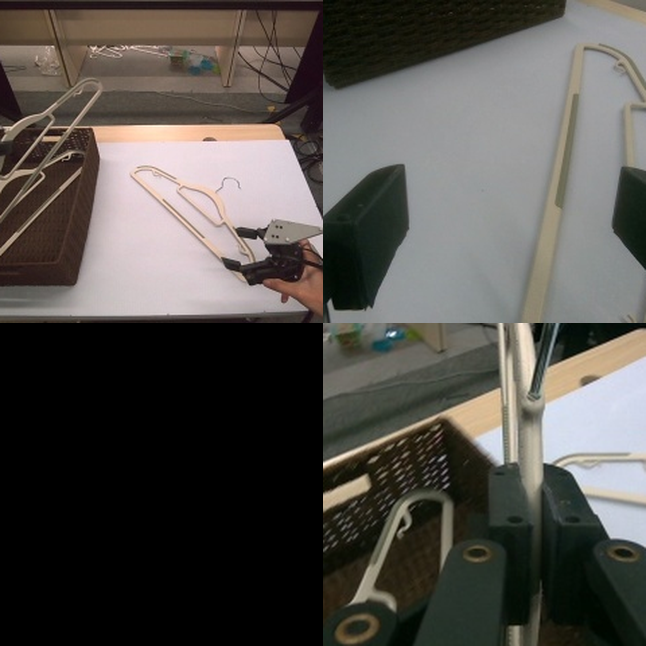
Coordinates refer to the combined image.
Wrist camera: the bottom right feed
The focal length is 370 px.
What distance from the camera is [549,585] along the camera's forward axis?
82mm

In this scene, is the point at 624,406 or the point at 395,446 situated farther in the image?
the point at 624,406

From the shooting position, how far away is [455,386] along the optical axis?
1651 mm

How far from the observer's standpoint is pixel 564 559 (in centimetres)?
7.9

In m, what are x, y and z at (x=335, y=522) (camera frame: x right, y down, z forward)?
(-0.147, 0.037, 0.372)

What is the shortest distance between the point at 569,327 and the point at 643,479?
1.26m

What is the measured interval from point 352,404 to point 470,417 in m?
1.17

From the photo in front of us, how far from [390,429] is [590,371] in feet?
3.26

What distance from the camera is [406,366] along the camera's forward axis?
176.0cm

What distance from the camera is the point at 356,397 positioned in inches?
63.39

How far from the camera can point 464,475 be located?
394 mm

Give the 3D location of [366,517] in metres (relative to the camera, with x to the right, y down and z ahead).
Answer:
(-0.123, 0.034, 0.391)

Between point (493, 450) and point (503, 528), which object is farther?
point (493, 450)

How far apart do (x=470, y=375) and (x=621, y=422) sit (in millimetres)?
1271

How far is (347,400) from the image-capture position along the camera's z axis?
1599mm

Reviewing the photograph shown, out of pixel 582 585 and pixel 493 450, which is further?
pixel 493 450

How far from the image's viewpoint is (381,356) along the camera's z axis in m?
1.82

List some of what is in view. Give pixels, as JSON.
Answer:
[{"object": "cream hanger", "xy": [528, 375]}]
